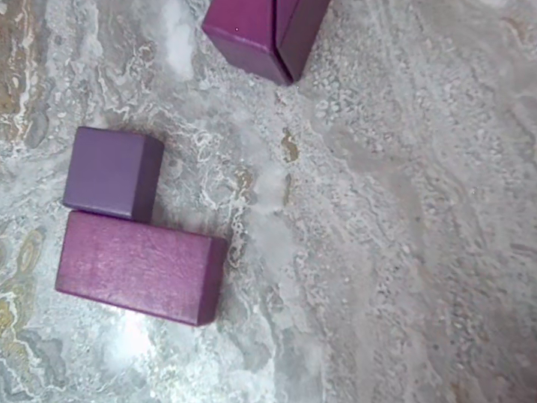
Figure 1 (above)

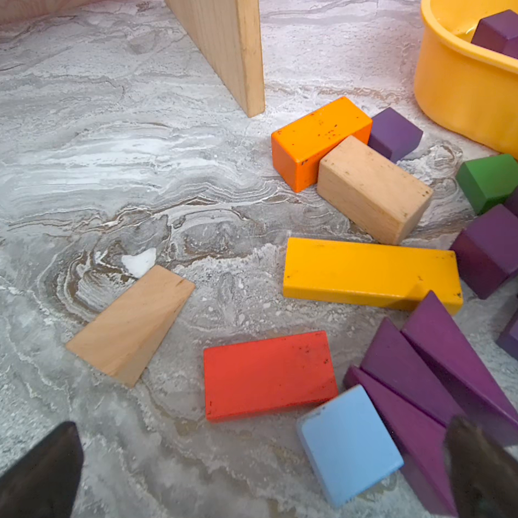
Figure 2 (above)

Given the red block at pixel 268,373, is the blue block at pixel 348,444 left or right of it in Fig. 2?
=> right
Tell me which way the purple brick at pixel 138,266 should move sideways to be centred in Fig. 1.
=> right
